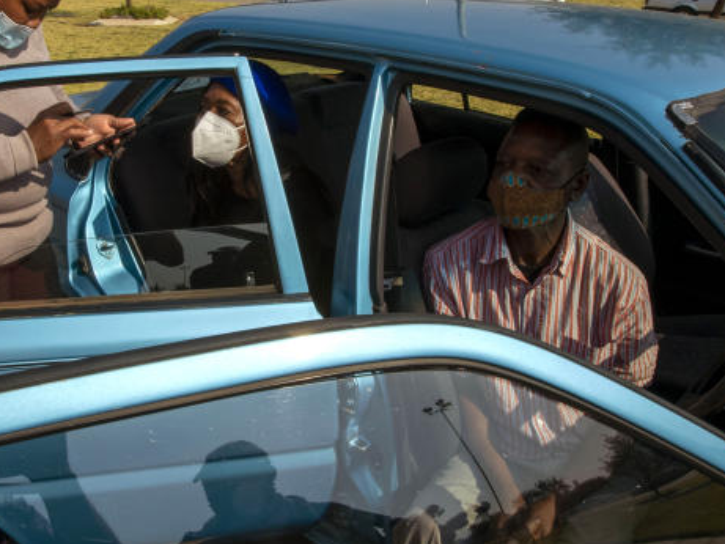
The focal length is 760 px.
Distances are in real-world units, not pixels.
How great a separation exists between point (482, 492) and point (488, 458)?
0.06 m

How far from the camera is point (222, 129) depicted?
2.25 metres

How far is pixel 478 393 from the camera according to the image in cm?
105

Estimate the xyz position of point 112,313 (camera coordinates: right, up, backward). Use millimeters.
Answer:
(-619, -103, -1828)

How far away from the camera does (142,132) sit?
8.01 feet

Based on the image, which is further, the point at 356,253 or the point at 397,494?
the point at 356,253

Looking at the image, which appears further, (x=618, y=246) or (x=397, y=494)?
(x=618, y=246)

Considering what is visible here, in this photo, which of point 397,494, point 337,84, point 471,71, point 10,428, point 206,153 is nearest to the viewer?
point 10,428

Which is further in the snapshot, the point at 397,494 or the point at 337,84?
the point at 337,84

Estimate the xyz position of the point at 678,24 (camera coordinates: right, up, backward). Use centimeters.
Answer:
(94, 75, -240)

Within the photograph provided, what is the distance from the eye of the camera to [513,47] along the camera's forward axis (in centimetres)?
189

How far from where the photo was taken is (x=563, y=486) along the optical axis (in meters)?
1.18

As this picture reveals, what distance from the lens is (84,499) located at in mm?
1028

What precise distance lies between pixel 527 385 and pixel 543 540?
0.94ft

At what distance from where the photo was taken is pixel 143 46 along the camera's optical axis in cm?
1362

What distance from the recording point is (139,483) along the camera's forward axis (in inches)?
40.5

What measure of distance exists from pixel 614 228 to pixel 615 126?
43.5 inches

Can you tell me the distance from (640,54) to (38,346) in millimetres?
1615

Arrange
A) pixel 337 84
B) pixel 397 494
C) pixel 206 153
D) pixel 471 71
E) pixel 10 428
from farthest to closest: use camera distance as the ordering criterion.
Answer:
pixel 337 84 → pixel 206 153 → pixel 471 71 → pixel 397 494 → pixel 10 428

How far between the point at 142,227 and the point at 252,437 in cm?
139

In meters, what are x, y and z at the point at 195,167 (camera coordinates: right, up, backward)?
(-0.52, 0.32, -2.32)

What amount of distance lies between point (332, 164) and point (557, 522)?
1531 mm

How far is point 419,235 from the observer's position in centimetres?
250
